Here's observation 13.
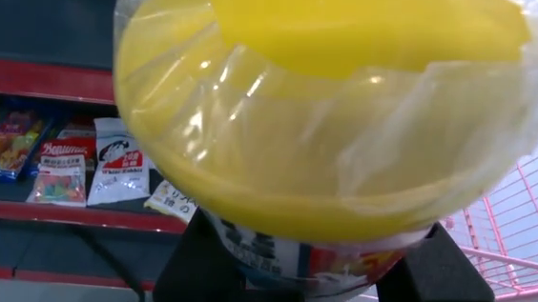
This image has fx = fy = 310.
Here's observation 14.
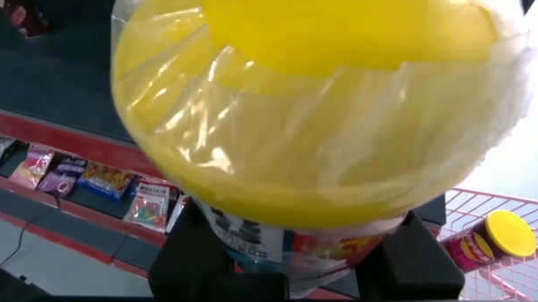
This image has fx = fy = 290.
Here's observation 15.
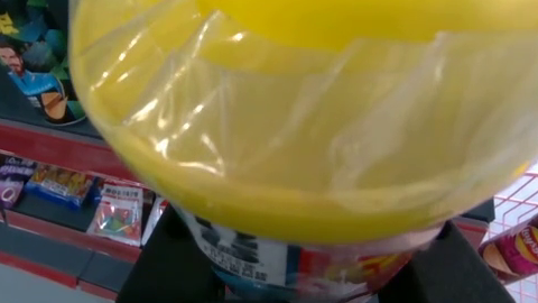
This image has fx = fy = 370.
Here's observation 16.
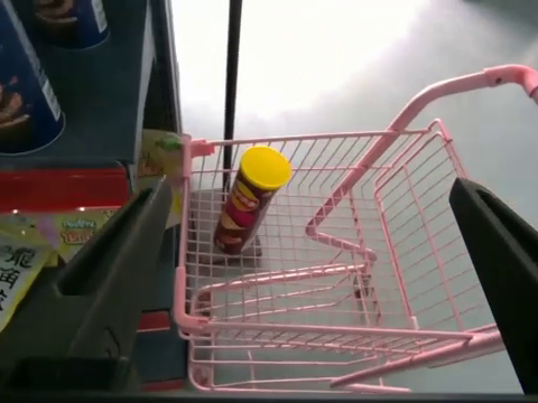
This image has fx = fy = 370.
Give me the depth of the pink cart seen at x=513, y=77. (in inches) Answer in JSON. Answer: {"answer_in": 23.7}
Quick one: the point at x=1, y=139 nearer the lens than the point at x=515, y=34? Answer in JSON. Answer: {"answer": true}
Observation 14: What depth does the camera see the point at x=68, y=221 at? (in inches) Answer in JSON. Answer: {"answer_in": 47.4}
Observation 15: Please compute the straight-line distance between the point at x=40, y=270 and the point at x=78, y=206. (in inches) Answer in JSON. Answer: {"answer_in": 21.8}
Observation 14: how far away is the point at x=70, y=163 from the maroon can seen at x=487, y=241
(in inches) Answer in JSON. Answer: {"answer_in": 41.6}
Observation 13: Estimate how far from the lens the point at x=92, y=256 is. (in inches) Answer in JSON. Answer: {"answer_in": 41.0}
